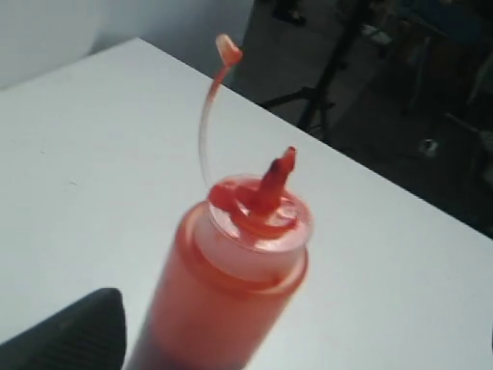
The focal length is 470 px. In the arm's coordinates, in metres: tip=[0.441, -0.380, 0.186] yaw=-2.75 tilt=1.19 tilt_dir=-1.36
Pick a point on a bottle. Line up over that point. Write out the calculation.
Bottle: at (234, 270)
Going straight down, the gripper lands: below the image
Error right in the image ~ -0.006 m
Error up in the image ~ 0.069 m
Image right, in the arm's axes = (cos(yaw), sin(yaw)) = (cos(-2.75), sin(-2.75)) = (-0.924, -0.382)
Image up, in the arm's axes = (-sin(yaw), cos(yaw)) = (0.382, -0.924)
Move = error right * image right + error up * image up = -0.006 * (-0.924, -0.382) + 0.069 * (0.382, -0.924) = (0.032, -0.061) m
Goal = tip + move = (0.441, -0.380) + (0.032, -0.061) = (0.473, -0.441) m
Length of the move = sqrt(0.032**2 + (-0.061)**2) = 0.069 m
Lined up to begin with (within 0.02 m)? 0.069 >= 0.02, so no
